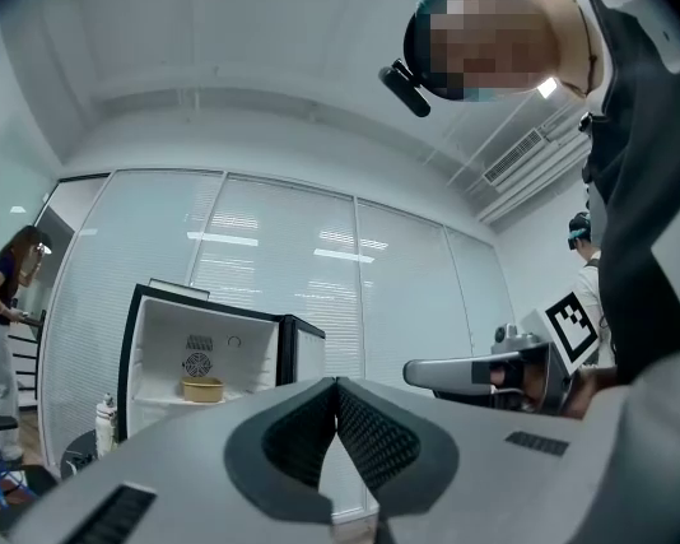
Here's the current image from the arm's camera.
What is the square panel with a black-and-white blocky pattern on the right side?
It is a fiducial marker, similar to an AR tag.
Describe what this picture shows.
A wide-angle gripper camera view shows dark gripper jaws in front of an open mini fridge with a tan container inside, with people wearing head-mounted gear nearby in a white room with glass partitions.
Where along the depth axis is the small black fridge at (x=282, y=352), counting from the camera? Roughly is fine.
about 53 cm
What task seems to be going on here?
Someone seems to be using a hand-held gripper to put something into or take something out of a mini fridge.
